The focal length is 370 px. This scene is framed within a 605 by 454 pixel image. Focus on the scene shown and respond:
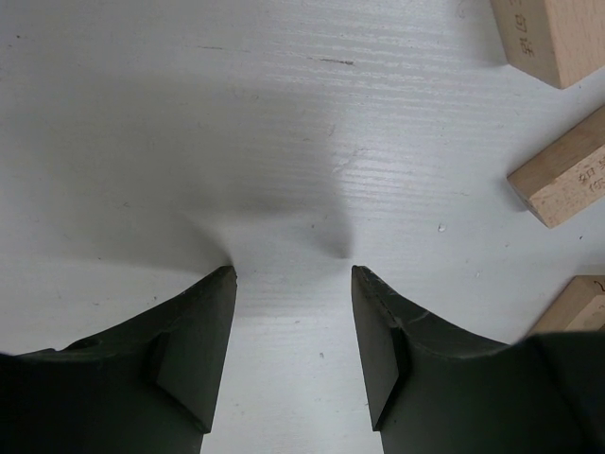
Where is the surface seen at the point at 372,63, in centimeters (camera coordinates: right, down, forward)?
(1.9, -4.8, 10.6)

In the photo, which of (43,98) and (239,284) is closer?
(43,98)

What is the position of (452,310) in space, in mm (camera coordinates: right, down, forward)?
(77, 41, 192)

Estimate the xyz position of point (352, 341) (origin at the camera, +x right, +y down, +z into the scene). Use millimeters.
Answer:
(25, 58, 195)

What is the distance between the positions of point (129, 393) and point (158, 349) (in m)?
0.013

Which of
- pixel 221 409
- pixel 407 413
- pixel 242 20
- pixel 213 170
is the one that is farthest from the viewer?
pixel 221 409

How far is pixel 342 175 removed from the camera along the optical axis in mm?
129

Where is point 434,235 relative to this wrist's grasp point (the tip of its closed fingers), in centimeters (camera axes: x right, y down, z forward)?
(6.0, -1.5, 0.6)

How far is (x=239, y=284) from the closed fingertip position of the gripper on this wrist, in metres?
0.023

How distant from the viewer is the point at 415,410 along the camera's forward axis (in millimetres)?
61

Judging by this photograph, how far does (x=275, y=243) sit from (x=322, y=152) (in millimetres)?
41

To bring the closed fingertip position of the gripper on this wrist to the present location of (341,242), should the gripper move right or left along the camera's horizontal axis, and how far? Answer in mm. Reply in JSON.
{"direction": "right", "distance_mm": 21}

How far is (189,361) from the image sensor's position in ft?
0.309

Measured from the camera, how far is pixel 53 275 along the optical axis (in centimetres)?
13.6

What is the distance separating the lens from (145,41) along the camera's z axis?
9.3 cm

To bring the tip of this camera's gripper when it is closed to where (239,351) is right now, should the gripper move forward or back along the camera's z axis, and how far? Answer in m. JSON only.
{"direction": "forward", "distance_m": 0.035}

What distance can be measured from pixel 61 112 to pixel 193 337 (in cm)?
7.1

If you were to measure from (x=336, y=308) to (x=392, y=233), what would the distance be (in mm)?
49

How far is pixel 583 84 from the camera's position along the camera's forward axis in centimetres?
12.1

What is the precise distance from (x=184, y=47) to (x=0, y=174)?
6.8 cm

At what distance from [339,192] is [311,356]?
104 mm

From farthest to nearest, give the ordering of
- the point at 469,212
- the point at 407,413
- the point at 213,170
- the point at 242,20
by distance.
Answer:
the point at 469,212, the point at 213,170, the point at 242,20, the point at 407,413

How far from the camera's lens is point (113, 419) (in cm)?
6.1

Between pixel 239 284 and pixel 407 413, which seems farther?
pixel 239 284

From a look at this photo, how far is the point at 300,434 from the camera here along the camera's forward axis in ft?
0.848

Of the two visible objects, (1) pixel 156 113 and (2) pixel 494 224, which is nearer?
(1) pixel 156 113

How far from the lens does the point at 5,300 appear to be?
14.0 centimetres
